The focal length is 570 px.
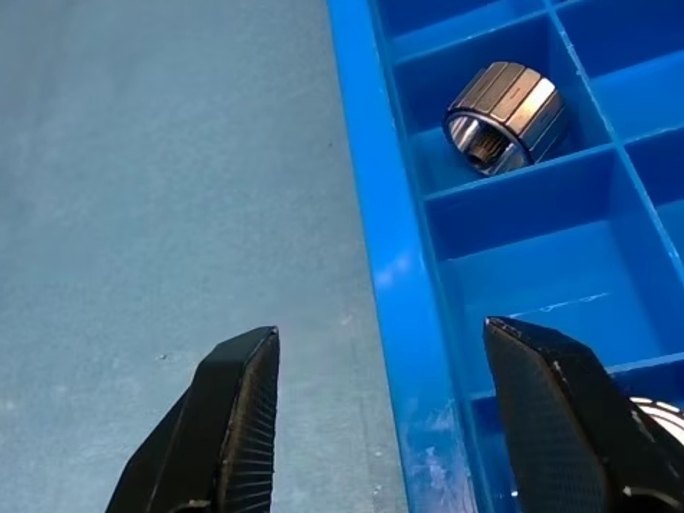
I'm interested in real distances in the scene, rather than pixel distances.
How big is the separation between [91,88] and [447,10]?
22.1 cm

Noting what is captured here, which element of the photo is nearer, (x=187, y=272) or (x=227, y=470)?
(x=227, y=470)

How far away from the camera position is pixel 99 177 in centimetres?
29.6

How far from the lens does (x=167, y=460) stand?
0.225 ft

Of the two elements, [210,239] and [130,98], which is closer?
[210,239]

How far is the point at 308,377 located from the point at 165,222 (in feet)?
0.36

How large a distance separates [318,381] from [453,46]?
0.12 meters

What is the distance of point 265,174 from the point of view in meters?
0.26

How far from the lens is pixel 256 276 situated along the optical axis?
232 mm

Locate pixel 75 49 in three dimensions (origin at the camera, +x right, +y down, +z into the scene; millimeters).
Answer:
(-176, -137, 368)

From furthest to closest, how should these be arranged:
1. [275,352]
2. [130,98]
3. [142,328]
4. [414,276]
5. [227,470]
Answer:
[130,98] → [142,328] → [414,276] → [275,352] → [227,470]

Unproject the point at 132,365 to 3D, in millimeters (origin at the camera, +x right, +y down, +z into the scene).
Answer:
(-87, 45, 231)

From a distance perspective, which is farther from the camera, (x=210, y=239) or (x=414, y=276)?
(x=210, y=239)

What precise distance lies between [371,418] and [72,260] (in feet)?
0.57

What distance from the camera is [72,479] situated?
21.5cm

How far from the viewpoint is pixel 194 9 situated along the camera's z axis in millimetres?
343

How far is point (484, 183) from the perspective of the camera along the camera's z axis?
0.16m

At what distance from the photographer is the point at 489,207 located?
6.64 inches

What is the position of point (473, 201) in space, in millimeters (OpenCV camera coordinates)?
(38, -16, 166)

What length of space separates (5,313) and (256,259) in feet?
0.45

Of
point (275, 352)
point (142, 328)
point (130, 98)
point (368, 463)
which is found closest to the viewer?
point (275, 352)

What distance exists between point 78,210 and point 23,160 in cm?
7.2

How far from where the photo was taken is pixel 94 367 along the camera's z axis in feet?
0.78
